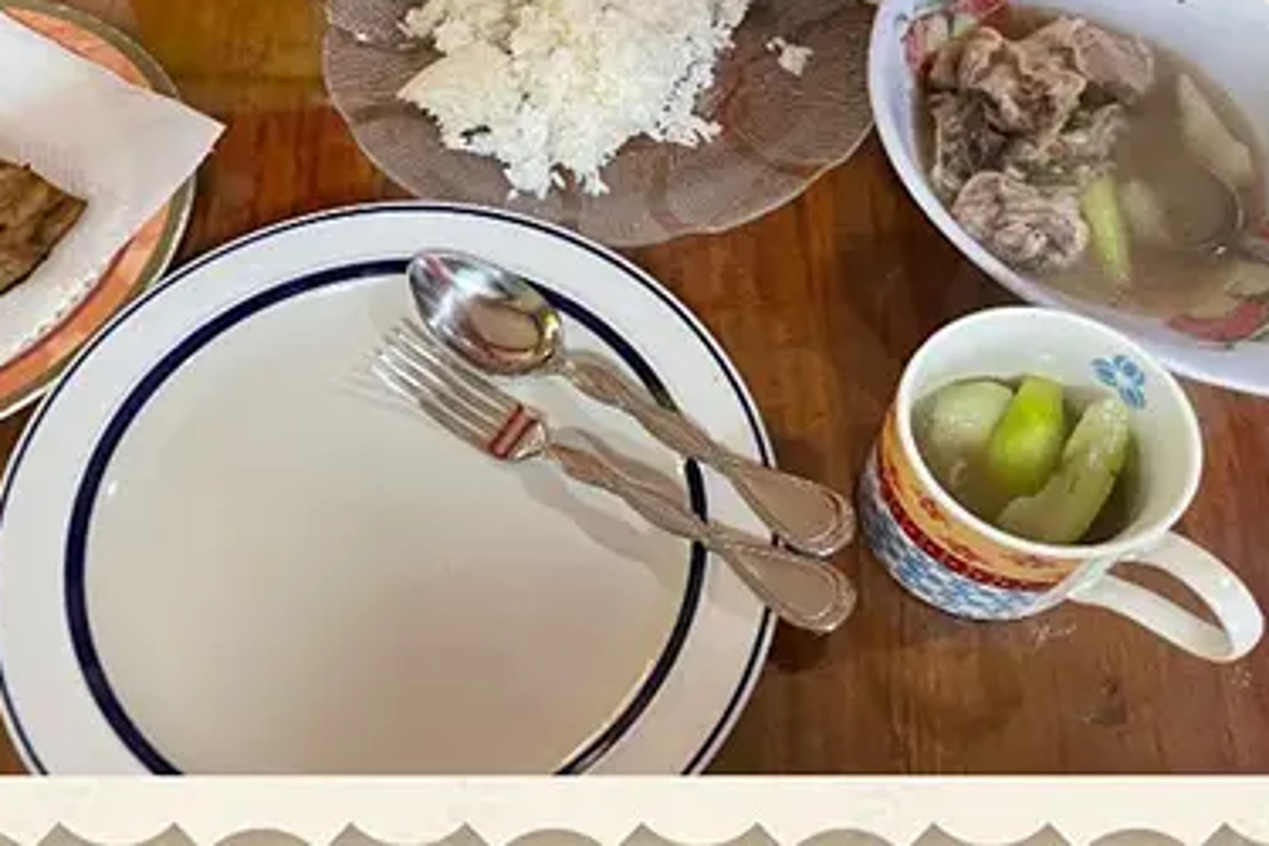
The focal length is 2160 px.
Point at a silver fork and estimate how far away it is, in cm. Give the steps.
Pixel: (661, 509)
Edge pixels: (380, 353), (851, 614)
Span in pixels = √((851 - 380)² + (614 - 353)²) = 538 px
Real span ≈ 18.2 cm
Distance = focal length × real span / span in pixels = 2160 × 18.2 / 538 = 73.1 cm
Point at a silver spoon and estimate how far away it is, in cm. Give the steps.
Pixel: (536, 346)
Edge pixels: (407, 265), (851, 539)
Span in pixels = √((851 - 407)² + (539 - 265)²) = 522 px
Real span ≈ 17.9 cm
Distance = focal length × real span / span in pixels = 2160 × 17.9 / 522 = 74.1 cm
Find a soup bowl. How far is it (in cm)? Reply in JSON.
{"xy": [1192, 35], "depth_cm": 78.2}
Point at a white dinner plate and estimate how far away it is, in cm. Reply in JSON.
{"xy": [360, 536], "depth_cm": 72.8}
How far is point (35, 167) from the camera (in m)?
0.803
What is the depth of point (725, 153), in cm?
80.4
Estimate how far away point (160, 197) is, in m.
0.778
